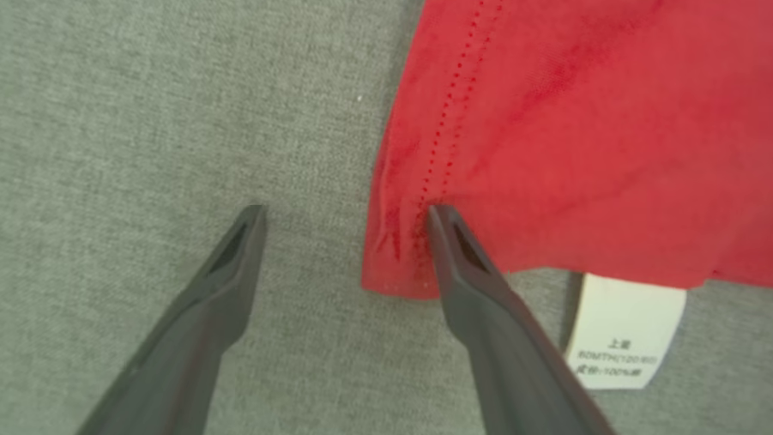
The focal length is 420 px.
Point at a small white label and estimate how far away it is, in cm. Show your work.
Position in the image: (629, 311)
Edge pixels: (611, 389), (636, 283)
Size in the image = √((636 - 611)² + (389 - 283)²) = 109 px
Physical size ≈ 2.8 cm
Distance from the camera = focal length × physical size / size in the image = 420 × 2.8 / 109 = 10.8 cm
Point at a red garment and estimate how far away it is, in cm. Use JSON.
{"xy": [643, 110], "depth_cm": 10.4}
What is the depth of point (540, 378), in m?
0.061
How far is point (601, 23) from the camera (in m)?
0.102
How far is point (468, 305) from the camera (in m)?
0.077
